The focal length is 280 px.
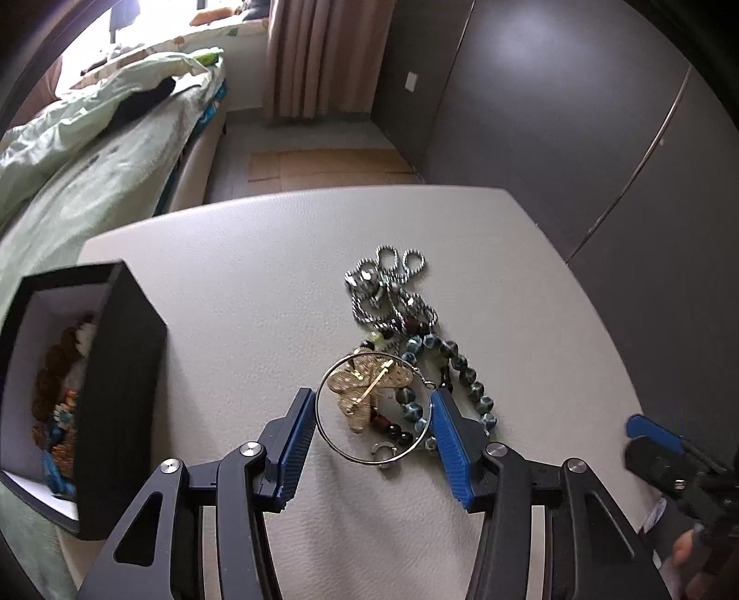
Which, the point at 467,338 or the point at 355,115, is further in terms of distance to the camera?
the point at 355,115

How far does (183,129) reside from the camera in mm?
427

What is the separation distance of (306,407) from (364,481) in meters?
0.046

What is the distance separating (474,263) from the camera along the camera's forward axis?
7.83 inches

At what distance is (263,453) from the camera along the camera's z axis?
0.250 feet

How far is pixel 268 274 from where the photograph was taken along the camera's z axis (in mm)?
164

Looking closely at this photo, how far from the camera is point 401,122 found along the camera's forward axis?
1078 mm

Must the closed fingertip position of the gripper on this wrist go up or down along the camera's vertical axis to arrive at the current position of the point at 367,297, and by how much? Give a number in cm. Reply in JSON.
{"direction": "up", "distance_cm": 4.8}

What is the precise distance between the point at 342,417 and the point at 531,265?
0.634 feet

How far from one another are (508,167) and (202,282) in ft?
2.522

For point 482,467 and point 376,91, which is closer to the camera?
point 482,467

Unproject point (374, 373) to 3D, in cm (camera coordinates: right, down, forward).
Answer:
(0.2, 2.5, 13.3)

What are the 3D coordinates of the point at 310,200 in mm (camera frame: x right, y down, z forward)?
(-48, -95, 206)

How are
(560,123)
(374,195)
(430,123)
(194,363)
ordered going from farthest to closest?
(430,123), (560,123), (374,195), (194,363)

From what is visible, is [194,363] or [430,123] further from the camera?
[430,123]

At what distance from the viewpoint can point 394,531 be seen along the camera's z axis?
0.103m

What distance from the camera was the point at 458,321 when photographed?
0.170 m

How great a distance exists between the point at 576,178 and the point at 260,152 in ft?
3.882

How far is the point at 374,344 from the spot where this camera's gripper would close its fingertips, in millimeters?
28

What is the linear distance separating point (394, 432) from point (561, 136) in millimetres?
696

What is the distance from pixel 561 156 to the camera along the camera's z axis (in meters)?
0.455

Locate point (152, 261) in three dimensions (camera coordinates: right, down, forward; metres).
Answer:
(-0.154, -0.042, 0.153)

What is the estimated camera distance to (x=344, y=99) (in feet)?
3.856

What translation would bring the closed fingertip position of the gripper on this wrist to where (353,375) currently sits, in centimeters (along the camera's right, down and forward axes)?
(-0.8, -0.9, 0.2)

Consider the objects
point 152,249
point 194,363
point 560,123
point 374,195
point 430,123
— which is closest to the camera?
point 194,363

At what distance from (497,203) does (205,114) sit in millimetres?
904

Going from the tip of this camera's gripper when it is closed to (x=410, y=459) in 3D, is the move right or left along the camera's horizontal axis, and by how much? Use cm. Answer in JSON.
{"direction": "right", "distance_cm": 1.9}
